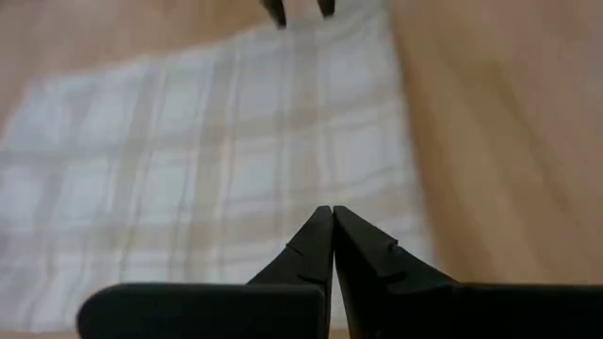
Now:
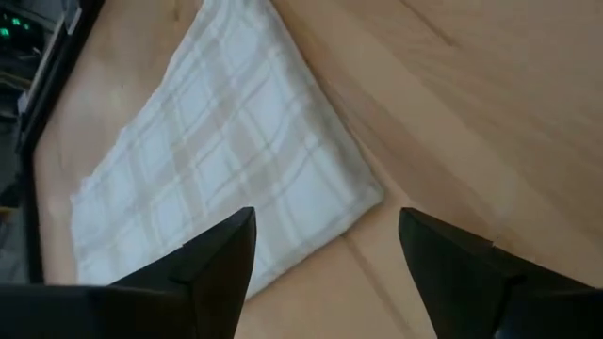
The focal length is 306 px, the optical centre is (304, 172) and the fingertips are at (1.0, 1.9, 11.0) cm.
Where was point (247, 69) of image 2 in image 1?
[347, 99]
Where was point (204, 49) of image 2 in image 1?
[300, 47]
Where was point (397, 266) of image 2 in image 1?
out of view
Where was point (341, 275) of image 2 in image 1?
out of view
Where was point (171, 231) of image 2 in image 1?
[158, 206]
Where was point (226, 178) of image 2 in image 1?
[265, 191]
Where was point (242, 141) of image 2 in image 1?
[306, 165]
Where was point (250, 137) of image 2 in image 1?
[317, 167]
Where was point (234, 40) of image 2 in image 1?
[342, 61]
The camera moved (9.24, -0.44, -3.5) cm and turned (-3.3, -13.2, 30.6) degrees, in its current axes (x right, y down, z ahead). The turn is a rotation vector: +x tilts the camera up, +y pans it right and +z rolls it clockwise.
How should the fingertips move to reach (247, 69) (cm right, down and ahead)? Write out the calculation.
Same point in image 1: (347, 99)
Lens distortion: small
Corrected for the turn = (347, 99) rotated by (3.3, 13.2, -30.6) degrees = (368, 45)
Shift in x = 368 − 247 = 121 px
Pixels from centre = 368 − 304 = 64 px
Depth = (focal length × move right − pixels from centre × move ahead) / shift = (306 × 9.24 − 64 × (-3.5)) / 121 = (2827.44 − (-224)) / 121 = 3051.44 / 121 = 25.2 cm
Right of the camera = (x − centre x) × depth / focal length = (247 − 304) × 25.2 / 306 = -4.7 cm
Down from the camera = (y − centre y) × depth / focal length = (69 − 172) × 25.2 / 306 = -8.5 cm
Offset = (right, down, depth) − fingertips = (-4.7, -8.5, 25.2) − (1.0, 1.9, 11.0) = (-5.7, -10.4, 14.2) cm
Would the fingertips close on that exact spot? no
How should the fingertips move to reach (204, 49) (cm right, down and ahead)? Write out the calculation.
Same point in image 1: (300, 47)
Lens distortion: small
Corrected for the turn = (300, 47) rotated by (3.3, 13.2, -30.6) degrees = (299, 28)
Shift in x = 299 − 204 = 95 px
Pixels from centre = 299 − 304 = -5 px
Depth = (focal length × move right − pixels from centre × move ahead) / shift = (306 × 9.24 − (-5) × (-3.5)) / 95 = (2827.44 − 17.5) / 95 = 2809.94 / 95 = 29.6 cm
Right of the camera = (x − centre x) × depth / focal length = (204 − 304) × 29.6 / 306 = -9.7 cm
Down from the camera = (y − centre y) × depth / focal length = (49 − 172) × 29.6 / 306 = -11.9 cm
Offset = (right, down, depth) − fingertips = (-9.7, -11.9, 29.6) − (1.0, 1.9, 11.0) = (-10.7, -13.8, 18.6) cm
Would the fingertips close on that exact spot? no
